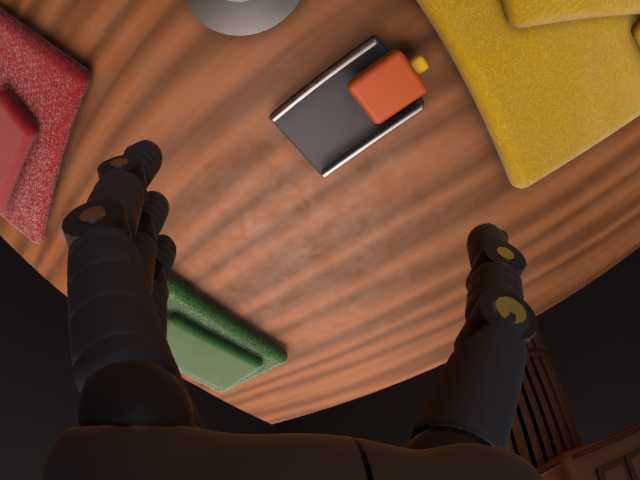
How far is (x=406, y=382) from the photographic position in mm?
1867

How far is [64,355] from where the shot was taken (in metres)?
1.309

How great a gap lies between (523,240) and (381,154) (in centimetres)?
25.5

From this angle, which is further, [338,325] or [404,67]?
[338,325]

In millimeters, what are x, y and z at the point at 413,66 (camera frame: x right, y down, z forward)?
(86, -159, 269)

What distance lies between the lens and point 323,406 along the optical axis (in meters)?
0.705

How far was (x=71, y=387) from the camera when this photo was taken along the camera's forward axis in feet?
4.101

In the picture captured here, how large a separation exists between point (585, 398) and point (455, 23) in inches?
65.91

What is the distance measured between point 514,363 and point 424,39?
316 millimetres

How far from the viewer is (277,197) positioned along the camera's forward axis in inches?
15.37

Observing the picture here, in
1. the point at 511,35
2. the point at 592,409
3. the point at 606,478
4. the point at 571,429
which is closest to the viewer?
the point at 511,35

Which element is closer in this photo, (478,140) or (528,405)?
(478,140)

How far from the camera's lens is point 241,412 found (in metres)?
2.095

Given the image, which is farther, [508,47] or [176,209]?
[176,209]

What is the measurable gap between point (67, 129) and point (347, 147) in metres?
0.342

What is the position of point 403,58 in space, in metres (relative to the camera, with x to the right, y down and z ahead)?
(0.074, -0.161, 0.258)

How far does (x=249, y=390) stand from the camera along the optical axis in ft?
2.193

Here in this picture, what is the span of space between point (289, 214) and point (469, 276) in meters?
0.300

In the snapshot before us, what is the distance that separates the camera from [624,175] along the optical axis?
13.62 inches

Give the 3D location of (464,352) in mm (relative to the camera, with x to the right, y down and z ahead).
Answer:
(38, 29, 78)

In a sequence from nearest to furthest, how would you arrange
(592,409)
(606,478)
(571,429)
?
1. (606,478)
2. (571,429)
3. (592,409)

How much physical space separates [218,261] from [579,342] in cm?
174.2

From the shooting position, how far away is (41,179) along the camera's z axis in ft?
1.106
